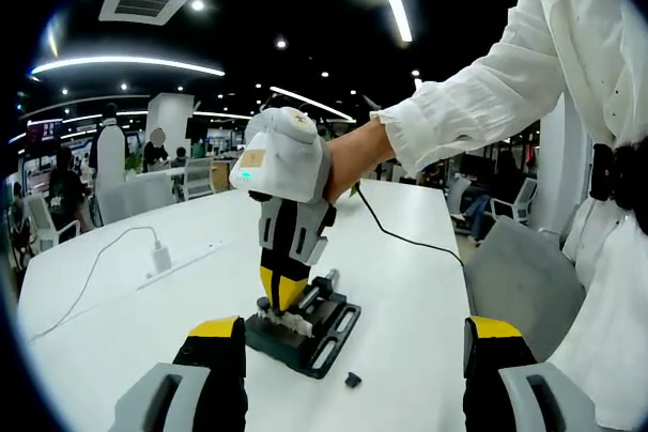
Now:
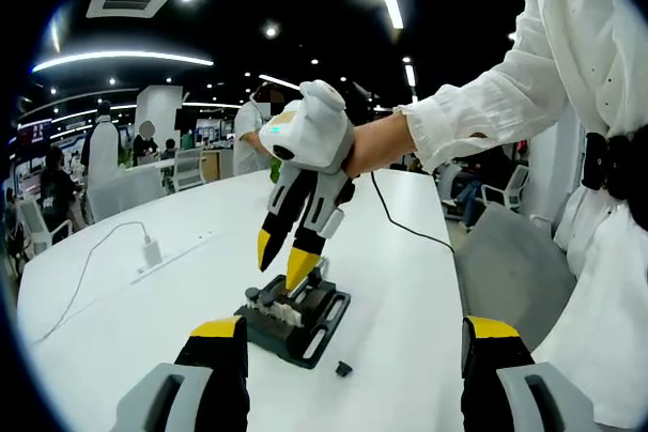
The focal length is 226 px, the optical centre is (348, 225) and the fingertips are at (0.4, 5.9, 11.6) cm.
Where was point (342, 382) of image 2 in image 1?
[351, 392]
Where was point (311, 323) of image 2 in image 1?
[322, 334]
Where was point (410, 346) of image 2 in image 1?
[418, 358]
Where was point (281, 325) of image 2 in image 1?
[292, 335]
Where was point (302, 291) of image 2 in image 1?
[312, 302]
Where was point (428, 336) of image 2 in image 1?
[436, 348]
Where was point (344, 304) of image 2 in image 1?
[355, 316]
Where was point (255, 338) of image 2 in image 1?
[263, 346]
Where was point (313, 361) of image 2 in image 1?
[323, 372]
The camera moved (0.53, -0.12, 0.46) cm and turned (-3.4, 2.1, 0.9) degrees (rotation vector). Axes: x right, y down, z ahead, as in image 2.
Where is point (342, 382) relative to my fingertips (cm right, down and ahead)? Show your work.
Same point in image 1: (351, 392)
Lens distortion: too large to triangulate
Estimated depth: about 20.6 cm
Right of the camera: about -0.7 cm
Down from the camera: about 17.5 cm
From the fingertips = (right, down, depth) - fingertips = (-0.7, 17.5, 20.6) - (0.4, 5.9, 11.6) = (-1.1, 11.6, 9.0) cm
Would the fingertips close on that exact spot? no
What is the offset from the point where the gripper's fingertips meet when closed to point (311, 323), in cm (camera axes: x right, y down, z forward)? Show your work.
Same point in image 1: (322, 334)
Lens distortion: small
With the camera's turn undone = (322, 334) rotated by (3.4, -2.1, -0.9) degrees = (316, 319)
Parallax in x = 316 - 311 = 5 px, too small to triangulate
Estimated depth: about 27.1 cm
Right of the camera: about -4.8 cm
Down from the camera: about 12.8 cm
From the fingertips = (right, down, depth) - fingertips = (-4.8, 12.8, 27.1) - (0.4, 5.9, 11.6) = (-5.2, 6.9, 15.5) cm
Would the fingertips close on that exact spot? no
